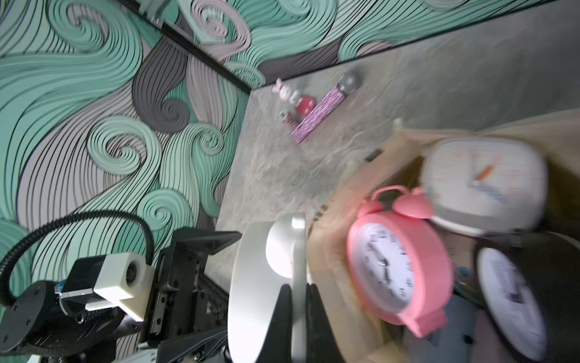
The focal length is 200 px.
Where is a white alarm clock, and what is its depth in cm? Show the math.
Pixel: (484, 177)
Endpoints: (483, 137), (483, 234)
Span in pixels = 234 - 137 = 97 px
True span ≈ 9.2 cm
Distance from the camera = focal length × true span / span in pixels = 200 × 9.2 / 97 = 19.0 cm
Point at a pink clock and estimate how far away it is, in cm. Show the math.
Pixel: (399, 261)
Endpoints: (353, 280), (444, 247)
Span in pixels = √((444 - 353)² + (280 - 247)²) = 97 px
True span ≈ 10.6 cm
Distance from the camera = focal length × true span / span in pixels = 200 × 10.6 / 97 = 21.9 cm
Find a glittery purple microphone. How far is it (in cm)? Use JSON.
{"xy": [349, 83], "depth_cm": 51.8}
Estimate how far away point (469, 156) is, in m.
0.21
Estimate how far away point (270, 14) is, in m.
0.54
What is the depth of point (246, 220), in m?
0.67
